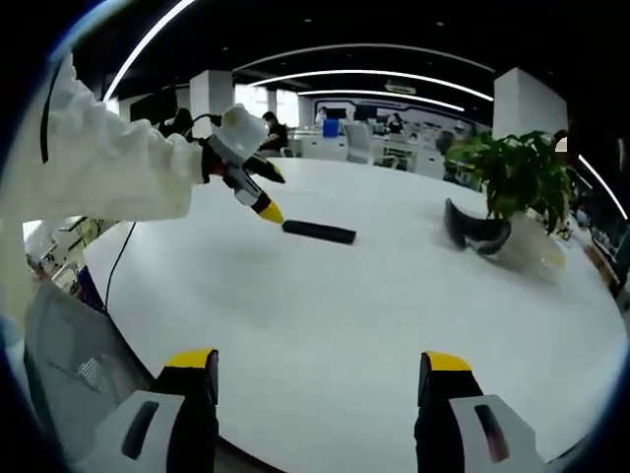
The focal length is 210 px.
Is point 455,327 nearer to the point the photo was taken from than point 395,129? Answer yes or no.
yes
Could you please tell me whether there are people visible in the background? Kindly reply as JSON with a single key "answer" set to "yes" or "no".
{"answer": "yes"}
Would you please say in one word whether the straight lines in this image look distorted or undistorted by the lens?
Distorted
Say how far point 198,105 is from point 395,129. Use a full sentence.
Point 198,105 and point 395,129 sit about 4.06 meters from each other.
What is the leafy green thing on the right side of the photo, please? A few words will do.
A leafy plant
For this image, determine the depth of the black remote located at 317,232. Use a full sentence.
Along the camera's viewing axis, the black remote located at 317,232 is 0.41 meters out.
